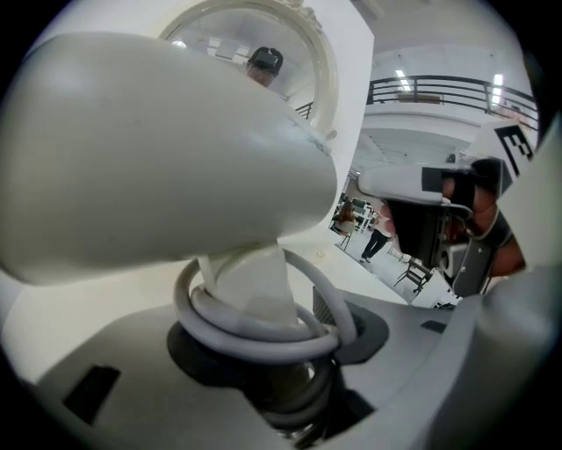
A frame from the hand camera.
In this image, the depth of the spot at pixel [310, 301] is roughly 26.0cm.
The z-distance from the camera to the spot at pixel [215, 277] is 6.6cm.
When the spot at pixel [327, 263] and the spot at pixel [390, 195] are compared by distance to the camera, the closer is the spot at pixel [390, 195].
